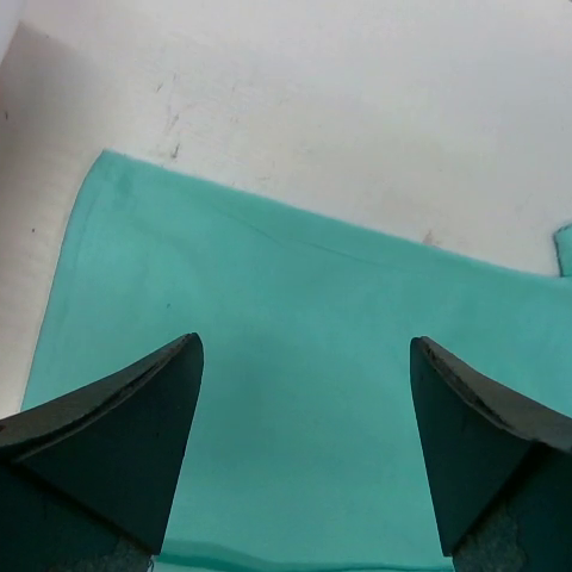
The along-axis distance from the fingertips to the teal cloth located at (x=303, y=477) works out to 2.2 centimetres.
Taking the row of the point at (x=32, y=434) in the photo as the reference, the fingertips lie above it.
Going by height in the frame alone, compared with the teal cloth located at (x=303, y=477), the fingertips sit higher.
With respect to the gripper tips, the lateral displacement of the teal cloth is 0.9 centimetres left.
